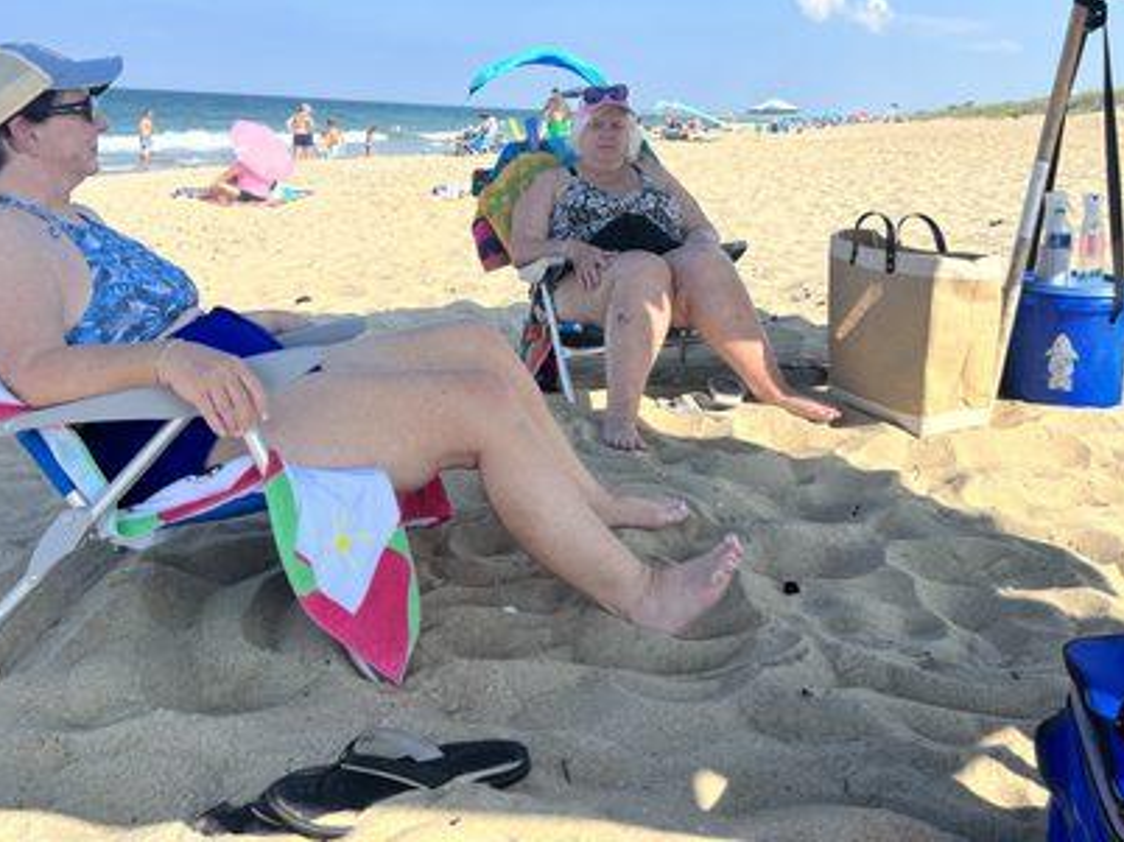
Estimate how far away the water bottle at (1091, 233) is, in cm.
373.2
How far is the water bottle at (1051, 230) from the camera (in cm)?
358.4
